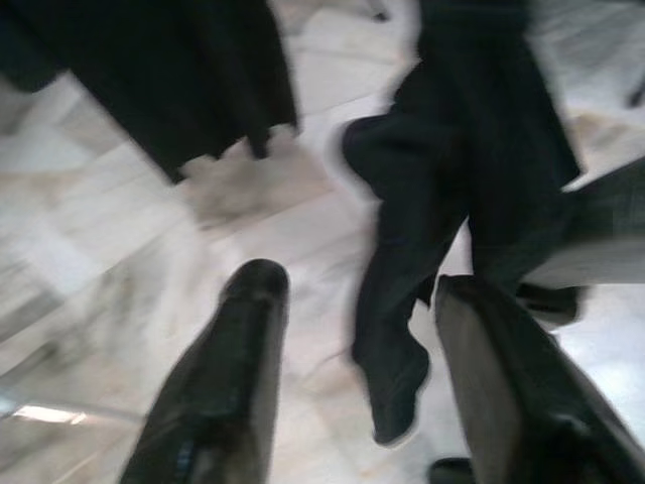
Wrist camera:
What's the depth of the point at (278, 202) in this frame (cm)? 95.7 centimetres or so.
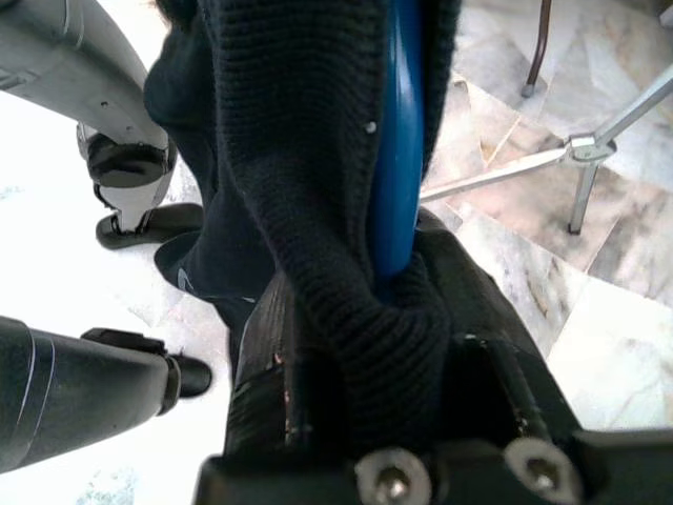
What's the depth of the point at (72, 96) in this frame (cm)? 33.4 centimetres or so.
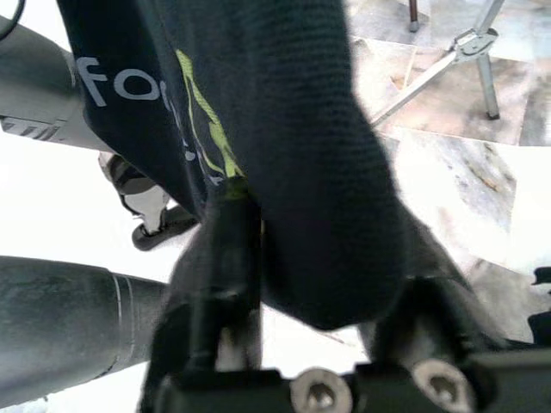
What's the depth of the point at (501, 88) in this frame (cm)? 102.9 centimetres or so.
